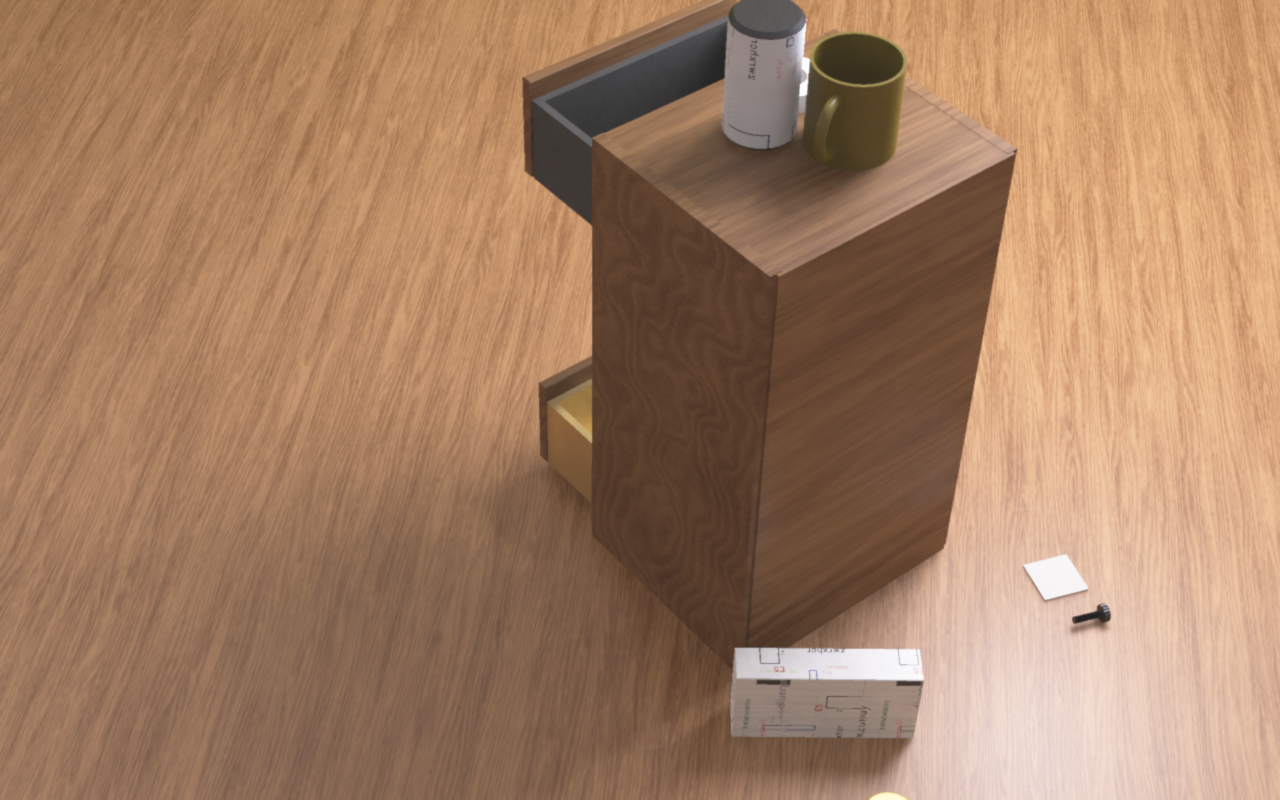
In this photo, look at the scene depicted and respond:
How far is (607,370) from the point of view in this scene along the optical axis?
1939mm

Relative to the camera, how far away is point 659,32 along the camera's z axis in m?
1.934

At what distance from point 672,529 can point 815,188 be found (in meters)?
0.412

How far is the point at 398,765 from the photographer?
191.0 centimetres

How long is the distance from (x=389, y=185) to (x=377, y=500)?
0.551 meters

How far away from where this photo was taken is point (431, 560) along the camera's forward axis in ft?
6.886

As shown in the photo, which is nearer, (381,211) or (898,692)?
(898,692)

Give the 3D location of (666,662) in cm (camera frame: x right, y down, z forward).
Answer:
(2.6, 26.1, 200.6)

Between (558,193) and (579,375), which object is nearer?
(558,193)

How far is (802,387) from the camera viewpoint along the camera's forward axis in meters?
1.761

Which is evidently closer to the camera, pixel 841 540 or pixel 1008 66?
pixel 841 540

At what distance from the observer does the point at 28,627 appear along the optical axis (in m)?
2.024

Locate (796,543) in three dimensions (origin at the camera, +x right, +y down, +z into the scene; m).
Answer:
(0.148, 0.136, 1.912)

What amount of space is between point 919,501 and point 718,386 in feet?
1.122

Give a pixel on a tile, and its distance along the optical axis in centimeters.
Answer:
(1055, 578), 209.1 centimeters

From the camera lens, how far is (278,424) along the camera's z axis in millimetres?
2241

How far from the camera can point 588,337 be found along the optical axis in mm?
2355

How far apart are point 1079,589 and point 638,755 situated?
502mm

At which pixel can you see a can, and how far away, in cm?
(763, 73), 170.5 cm
